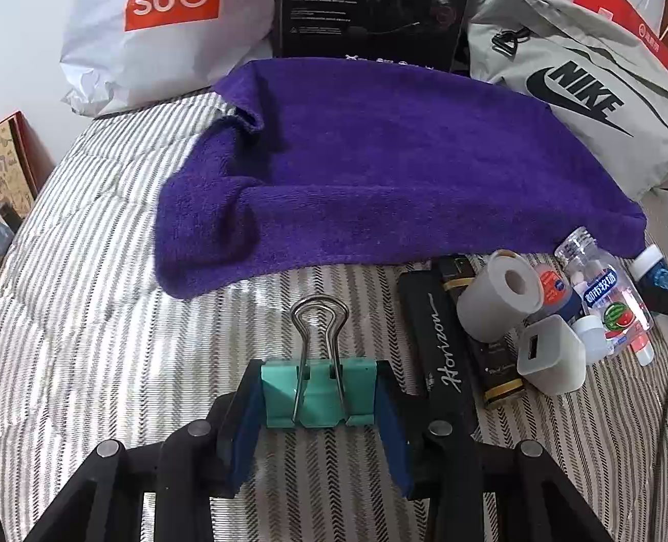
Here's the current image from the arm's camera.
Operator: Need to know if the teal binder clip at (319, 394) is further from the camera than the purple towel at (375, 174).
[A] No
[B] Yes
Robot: A
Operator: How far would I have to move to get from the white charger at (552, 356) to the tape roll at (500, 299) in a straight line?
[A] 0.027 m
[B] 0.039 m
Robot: B
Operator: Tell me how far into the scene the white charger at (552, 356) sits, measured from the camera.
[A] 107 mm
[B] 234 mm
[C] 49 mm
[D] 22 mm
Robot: A
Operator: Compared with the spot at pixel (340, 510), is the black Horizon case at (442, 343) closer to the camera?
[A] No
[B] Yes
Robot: A
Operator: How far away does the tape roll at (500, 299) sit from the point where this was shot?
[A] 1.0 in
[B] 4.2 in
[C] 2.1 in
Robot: B
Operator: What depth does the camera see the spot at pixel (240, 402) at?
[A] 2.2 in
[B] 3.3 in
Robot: B
